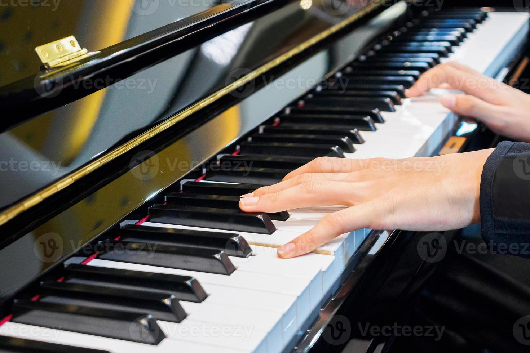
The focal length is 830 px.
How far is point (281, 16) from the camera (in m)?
0.714
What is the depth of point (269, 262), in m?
0.495
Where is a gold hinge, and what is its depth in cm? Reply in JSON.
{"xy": [61, 52], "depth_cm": 52.3}
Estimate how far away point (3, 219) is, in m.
0.475
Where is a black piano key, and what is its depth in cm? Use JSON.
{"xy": [89, 321], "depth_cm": 45.7}
